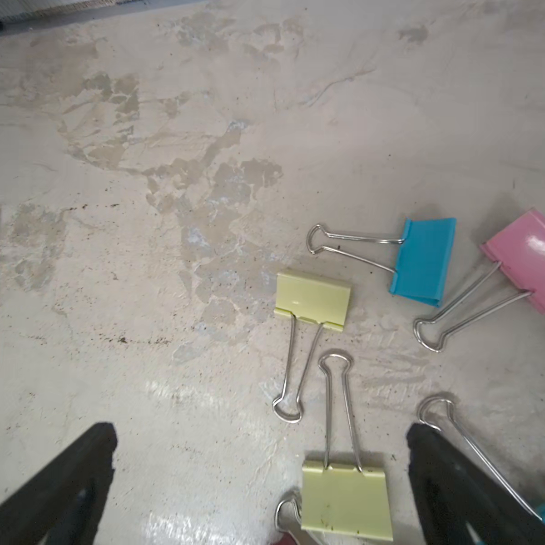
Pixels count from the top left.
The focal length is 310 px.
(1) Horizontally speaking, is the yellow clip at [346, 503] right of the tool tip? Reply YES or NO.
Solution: YES
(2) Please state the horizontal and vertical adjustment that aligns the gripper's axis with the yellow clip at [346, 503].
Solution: 50 millimeters to the right, 110 millimeters down
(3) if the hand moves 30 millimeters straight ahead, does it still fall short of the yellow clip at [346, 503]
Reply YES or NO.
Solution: YES
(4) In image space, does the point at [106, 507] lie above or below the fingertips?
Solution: below
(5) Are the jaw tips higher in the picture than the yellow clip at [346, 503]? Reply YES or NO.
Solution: YES
